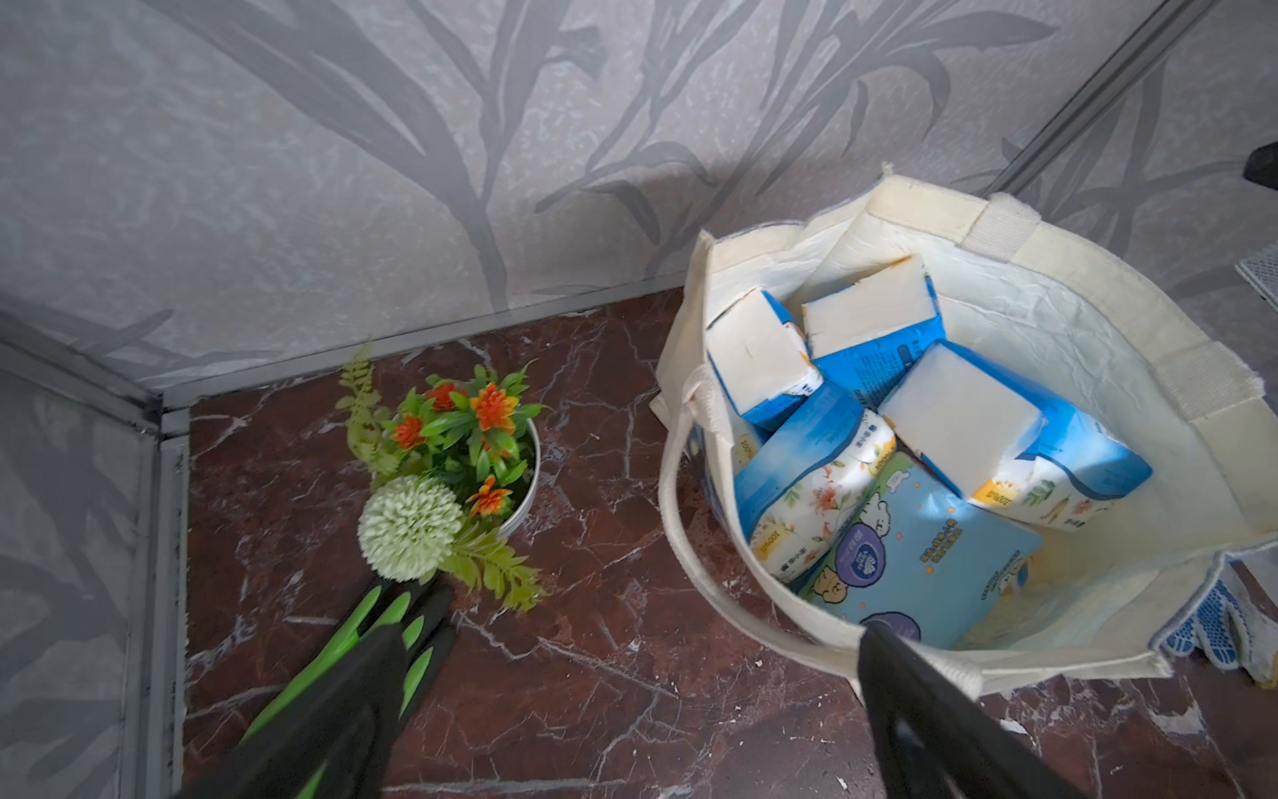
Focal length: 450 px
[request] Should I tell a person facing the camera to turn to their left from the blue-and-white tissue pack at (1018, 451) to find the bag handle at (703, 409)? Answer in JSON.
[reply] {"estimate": "no"}
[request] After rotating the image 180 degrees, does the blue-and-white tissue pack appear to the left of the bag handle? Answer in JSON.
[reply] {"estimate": "yes"}
